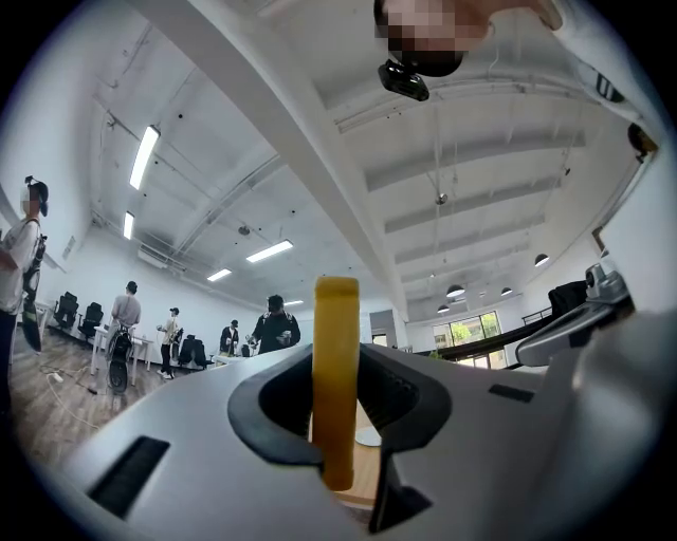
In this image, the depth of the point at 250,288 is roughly 5.74 meters.
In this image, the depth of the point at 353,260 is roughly 5.00 meters.
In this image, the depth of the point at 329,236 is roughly 3.92 meters.
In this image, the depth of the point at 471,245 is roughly 4.01 meters.
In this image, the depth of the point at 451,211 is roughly 3.12 meters.
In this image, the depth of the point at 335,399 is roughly 0.07 meters.
